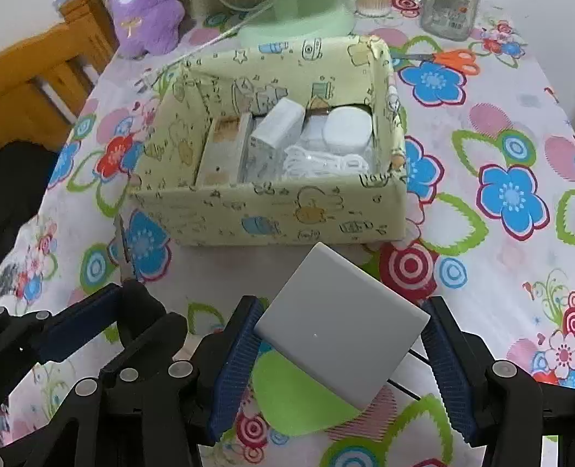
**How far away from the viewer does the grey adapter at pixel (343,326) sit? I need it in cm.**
about 10.0 cm

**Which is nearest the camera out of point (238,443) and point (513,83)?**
point (238,443)

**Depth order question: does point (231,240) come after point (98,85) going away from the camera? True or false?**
false

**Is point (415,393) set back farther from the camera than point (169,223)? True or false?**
false

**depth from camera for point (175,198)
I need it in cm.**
about 21.9 cm

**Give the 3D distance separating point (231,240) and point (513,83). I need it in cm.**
about 38.3 cm

